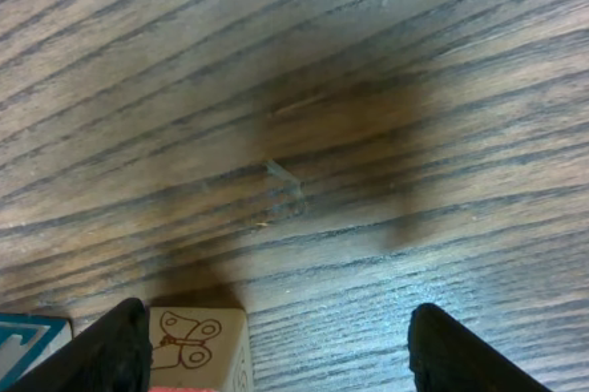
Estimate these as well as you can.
To have my jaws aim straight at the butterfly-faced cube seen at [193, 338], which way in my camera view: up or down?
down
Compute the lateral displacement of the butterfly-faced cube seen at [193, 338] from the center of the fingertips. [mm] No need to be exact. Leave out the unit. Use signs: + is right.
-25
